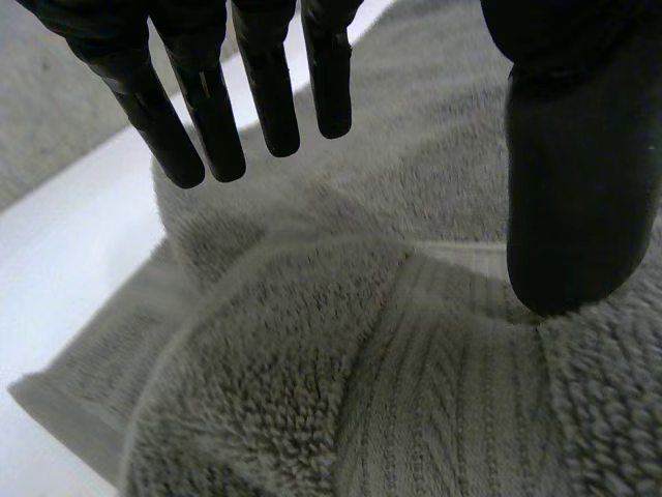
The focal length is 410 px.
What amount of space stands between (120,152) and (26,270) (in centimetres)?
17.7

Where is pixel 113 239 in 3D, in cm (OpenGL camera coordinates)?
(-17.7, 1.0, -32.6)

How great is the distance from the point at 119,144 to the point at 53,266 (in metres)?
0.212

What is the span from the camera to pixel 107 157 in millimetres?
473

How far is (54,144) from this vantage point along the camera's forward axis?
48.8 cm

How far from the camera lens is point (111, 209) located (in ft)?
1.203

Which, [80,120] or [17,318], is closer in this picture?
[17,318]

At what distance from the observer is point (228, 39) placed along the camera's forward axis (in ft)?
1.834

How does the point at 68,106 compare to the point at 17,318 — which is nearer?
the point at 17,318

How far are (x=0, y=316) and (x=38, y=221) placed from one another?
0.478 ft

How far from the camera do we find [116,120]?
1.697 ft

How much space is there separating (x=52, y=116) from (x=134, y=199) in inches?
8.78

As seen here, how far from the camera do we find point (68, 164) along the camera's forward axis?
50.4cm

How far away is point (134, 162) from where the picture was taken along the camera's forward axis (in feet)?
1.399

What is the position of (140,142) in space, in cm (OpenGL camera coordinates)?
(-22.1, 12.6, -46.5)

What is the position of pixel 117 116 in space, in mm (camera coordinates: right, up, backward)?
(-275, 173, -516)

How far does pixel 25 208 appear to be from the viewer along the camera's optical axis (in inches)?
18.18

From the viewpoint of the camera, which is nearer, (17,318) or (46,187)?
(17,318)

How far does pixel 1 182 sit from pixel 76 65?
0.534 feet

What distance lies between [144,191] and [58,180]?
199 mm

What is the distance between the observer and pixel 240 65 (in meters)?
0.522
